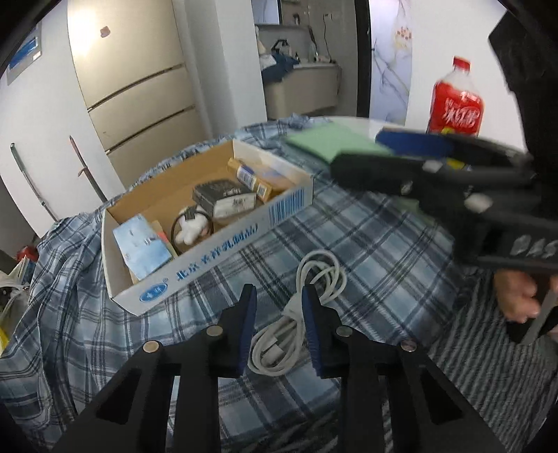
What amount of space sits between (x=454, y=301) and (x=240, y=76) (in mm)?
1389

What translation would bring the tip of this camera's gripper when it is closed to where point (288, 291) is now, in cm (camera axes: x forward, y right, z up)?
(5.3, 0.8, -1.5)

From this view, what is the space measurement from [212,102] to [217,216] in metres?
1.466

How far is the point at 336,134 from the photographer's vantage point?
13.5 cm

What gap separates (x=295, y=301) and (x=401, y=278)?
0.344 feet

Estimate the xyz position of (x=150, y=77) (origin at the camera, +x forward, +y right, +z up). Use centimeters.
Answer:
(65.1, -59.6, 72.9)

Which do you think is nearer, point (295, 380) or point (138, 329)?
point (295, 380)

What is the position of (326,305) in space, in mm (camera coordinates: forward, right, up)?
(170, 40, -59)

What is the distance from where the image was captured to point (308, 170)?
0.309m

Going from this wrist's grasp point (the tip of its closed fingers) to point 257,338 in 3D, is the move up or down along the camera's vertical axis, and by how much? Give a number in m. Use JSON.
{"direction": "down", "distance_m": 0.046}

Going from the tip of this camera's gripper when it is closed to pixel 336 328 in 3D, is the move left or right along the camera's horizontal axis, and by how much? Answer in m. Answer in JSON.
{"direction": "right", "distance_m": 0.023}

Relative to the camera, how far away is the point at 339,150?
117 millimetres

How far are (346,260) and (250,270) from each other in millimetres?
93

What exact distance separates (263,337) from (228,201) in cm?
12.8

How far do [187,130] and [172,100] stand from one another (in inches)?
7.45

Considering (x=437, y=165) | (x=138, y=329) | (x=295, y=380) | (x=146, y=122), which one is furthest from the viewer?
(x=146, y=122)

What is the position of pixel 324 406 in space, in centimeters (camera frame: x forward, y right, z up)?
(11.3, 3.2, -12.1)

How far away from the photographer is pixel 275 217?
22.5cm

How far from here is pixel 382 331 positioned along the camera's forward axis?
5.78 inches

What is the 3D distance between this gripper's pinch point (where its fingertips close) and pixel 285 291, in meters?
0.056

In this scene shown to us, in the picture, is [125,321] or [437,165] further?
[125,321]

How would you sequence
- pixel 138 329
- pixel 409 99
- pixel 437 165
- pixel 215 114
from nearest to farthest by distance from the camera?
1. pixel 437 165
2. pixel 138 329
3. pixel 409 99
4. pixel 215 114

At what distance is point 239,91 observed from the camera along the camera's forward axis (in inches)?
42.34

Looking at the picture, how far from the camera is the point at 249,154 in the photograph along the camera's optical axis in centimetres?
30.9

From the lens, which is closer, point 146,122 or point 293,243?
point 293,243

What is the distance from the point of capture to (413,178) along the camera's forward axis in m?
0.067

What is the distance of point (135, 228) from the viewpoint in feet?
0.597
